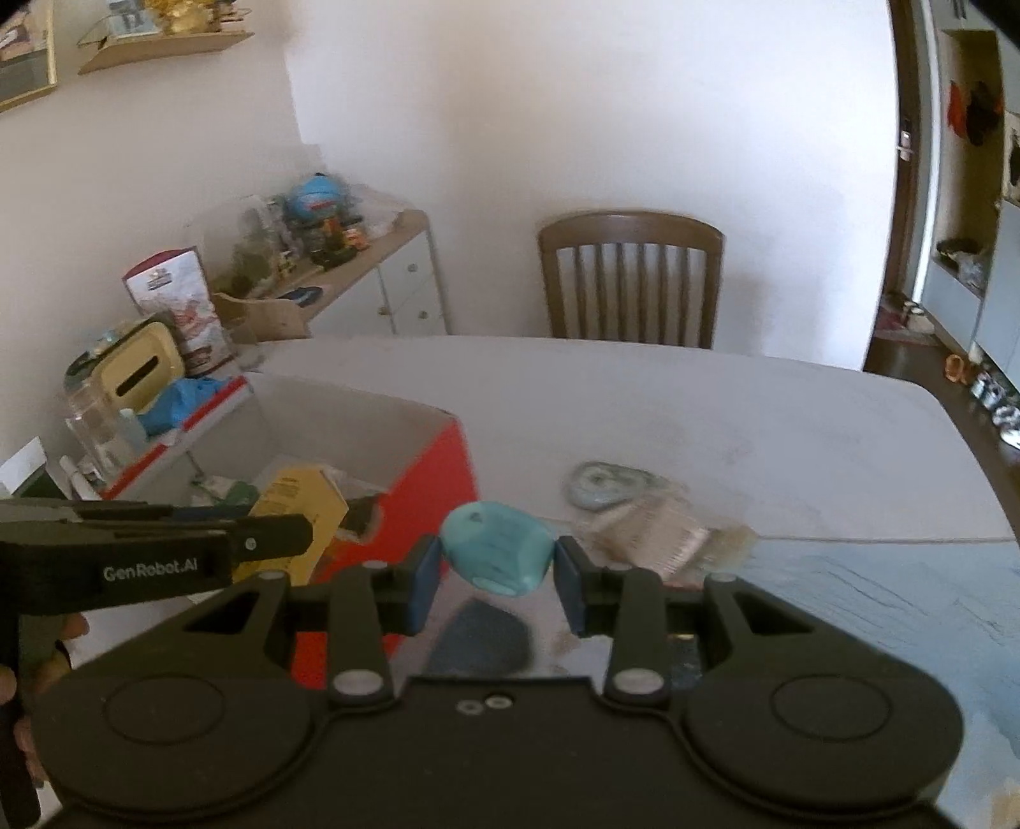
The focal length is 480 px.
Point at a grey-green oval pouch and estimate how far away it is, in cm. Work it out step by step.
Pixel: (608, 481)
Edges: (563, 493), (654, 473)
Span in the image = √((654 − 563)² + (493 − 473)²) = 93 px
Physical span ≈ 7.3 cm
Distance = focal length × physical span / span in the image = 480 × 7.3 / 93 = 37.7 cm
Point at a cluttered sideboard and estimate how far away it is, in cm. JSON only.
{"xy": [357, 268], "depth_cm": 86.2}
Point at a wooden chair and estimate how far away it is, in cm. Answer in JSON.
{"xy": [627, 281], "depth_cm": 101.4}
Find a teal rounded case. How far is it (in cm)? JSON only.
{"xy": [497, 554], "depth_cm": 12.1}
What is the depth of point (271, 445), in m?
0.440
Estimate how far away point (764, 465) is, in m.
0.356
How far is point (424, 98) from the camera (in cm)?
87.7
